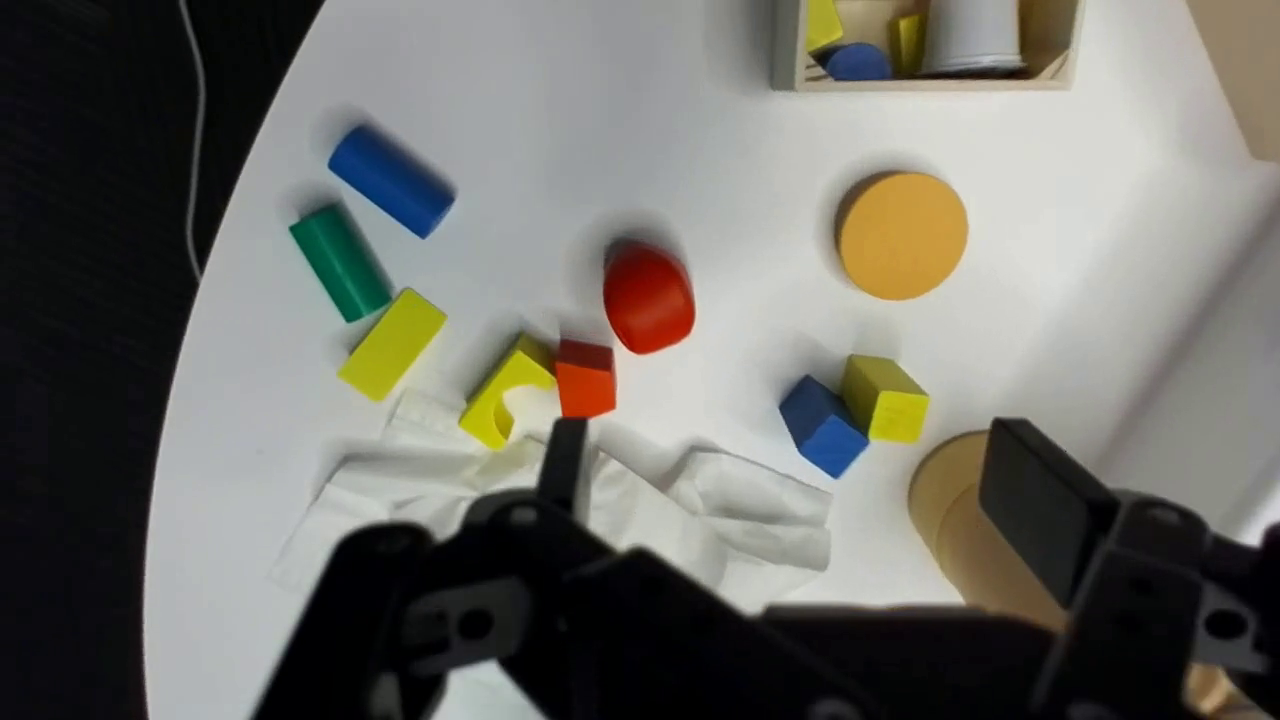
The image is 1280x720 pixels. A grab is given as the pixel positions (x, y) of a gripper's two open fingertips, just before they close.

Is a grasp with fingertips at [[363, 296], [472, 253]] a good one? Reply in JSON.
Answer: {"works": false, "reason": "finger_hits_object"}

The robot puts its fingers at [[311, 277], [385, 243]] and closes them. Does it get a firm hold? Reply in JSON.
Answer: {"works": true}

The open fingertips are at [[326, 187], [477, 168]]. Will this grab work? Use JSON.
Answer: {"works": false, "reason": "slips"}

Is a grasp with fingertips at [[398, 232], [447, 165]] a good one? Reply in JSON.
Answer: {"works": true}

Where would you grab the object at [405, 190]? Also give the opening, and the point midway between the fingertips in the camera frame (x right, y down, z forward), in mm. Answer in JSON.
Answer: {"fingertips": [[373, 216], [424, 144]], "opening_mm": 50, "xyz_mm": [-136, -100, 403]}

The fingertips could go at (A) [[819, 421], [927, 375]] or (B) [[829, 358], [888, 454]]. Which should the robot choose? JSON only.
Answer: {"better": "B", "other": "finger_hits_object"}

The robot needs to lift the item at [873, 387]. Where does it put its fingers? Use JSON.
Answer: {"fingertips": [[791, 452], [914, 366]]}

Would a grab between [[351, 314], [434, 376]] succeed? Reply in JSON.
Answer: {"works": false, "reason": "blocked"}

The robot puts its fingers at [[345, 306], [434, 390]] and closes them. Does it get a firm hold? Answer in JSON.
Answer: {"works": false, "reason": "blocked"}

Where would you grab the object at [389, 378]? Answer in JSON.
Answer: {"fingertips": [[352, 334], [409, 385]]}

